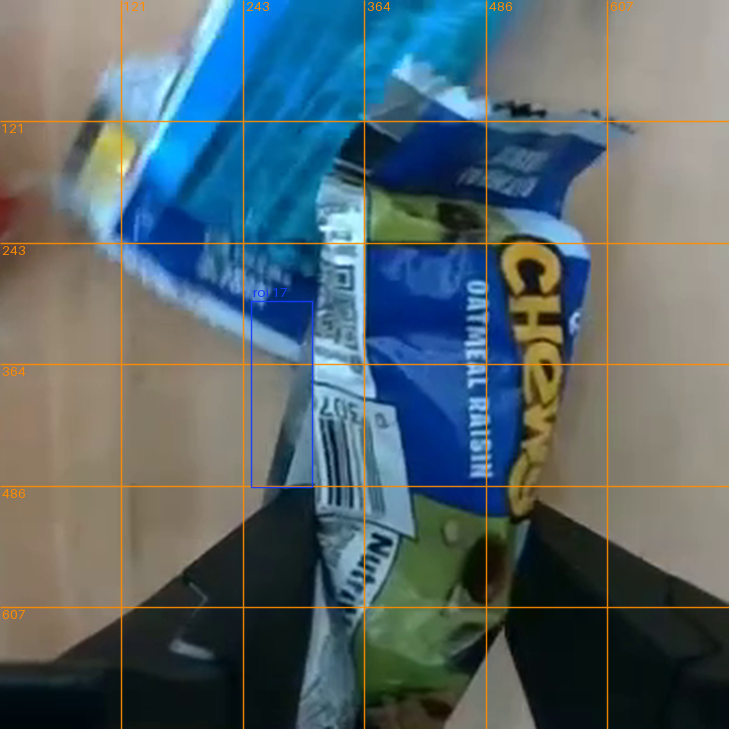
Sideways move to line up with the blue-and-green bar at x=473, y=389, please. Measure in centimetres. right 0.5 cm
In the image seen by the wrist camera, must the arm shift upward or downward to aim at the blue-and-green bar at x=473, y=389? up
